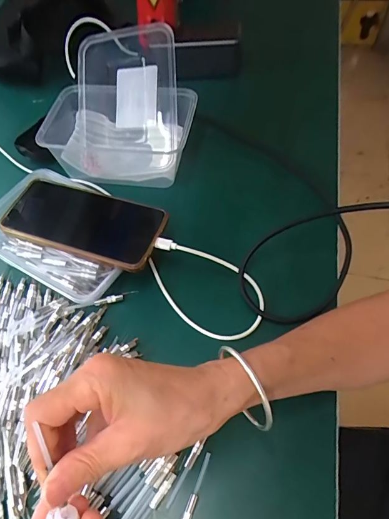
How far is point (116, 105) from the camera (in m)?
0.414
